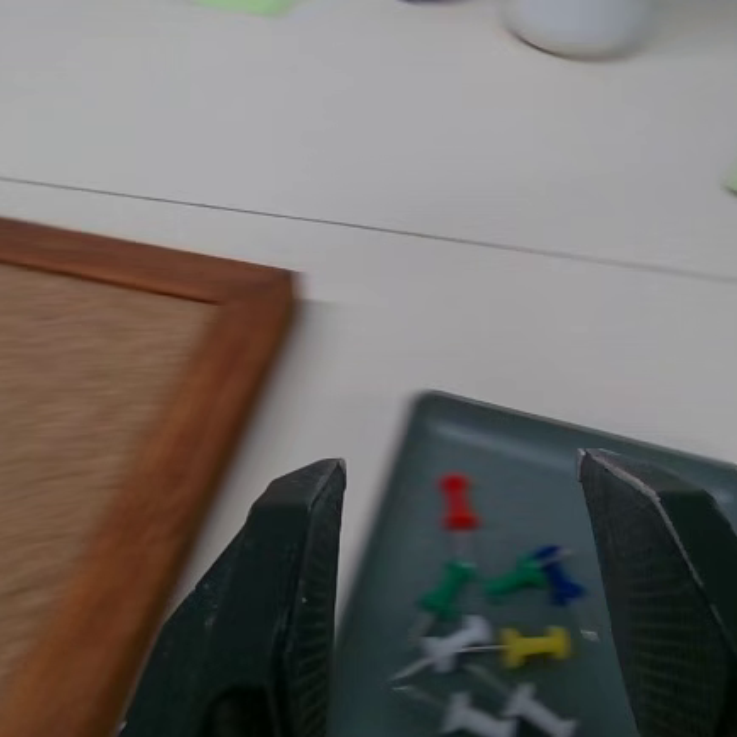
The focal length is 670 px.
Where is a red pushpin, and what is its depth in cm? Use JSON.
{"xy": [462, 522], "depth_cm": 16.9}
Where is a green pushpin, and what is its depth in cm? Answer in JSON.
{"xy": [527, 576], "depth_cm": 16.0}
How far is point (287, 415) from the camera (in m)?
0.185
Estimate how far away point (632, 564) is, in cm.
8.2
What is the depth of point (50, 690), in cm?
12.6
